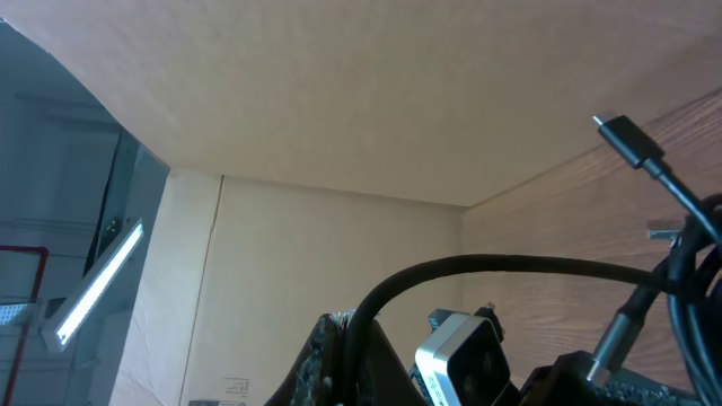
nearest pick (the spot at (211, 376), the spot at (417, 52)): spot at (417, 52)
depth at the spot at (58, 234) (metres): 3.11
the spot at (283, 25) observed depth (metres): 0.35
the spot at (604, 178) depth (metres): 0.54
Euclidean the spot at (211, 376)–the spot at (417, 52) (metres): 0.83
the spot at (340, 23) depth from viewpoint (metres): 0.34
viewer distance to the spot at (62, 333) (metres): 2.43
